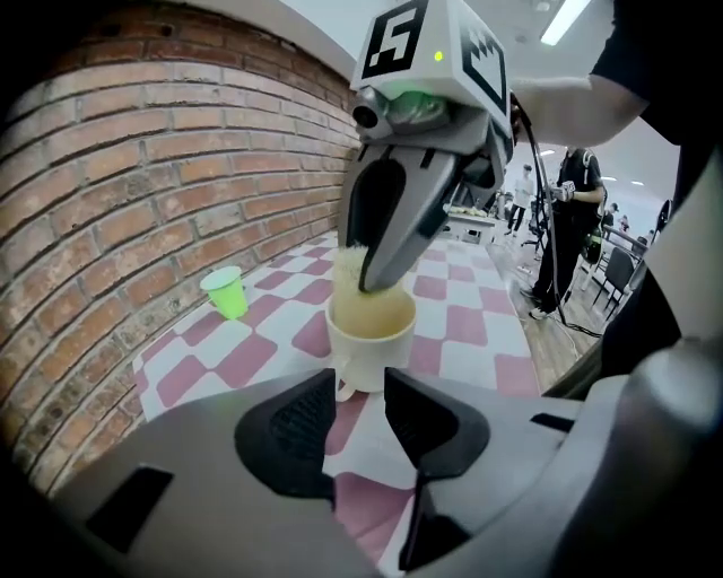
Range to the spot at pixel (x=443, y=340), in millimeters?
229
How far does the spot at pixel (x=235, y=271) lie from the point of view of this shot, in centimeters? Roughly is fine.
27
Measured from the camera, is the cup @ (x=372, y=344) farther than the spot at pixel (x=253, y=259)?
No.
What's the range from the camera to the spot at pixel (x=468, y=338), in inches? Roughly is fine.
9
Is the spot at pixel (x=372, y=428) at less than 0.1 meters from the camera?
No.
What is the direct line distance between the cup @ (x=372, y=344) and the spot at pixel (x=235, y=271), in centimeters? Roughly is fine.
29
